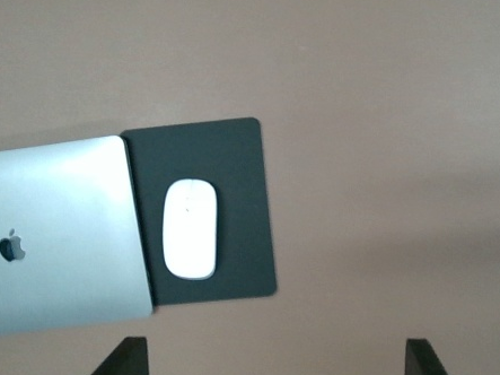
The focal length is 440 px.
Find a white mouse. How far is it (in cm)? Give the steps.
Position in the image: (191, 199)
Opposite edges: (189, 179), (189, 279)
Size in pixels = 279 - 179 = 100 px
Physical size: about 11.4 cm
Distance = focal length * physical size / size in pixels = 440 * 11.4 / 100 = 50.2 cm
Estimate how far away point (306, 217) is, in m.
0.502
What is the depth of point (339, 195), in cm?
49.9
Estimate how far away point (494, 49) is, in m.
0.481
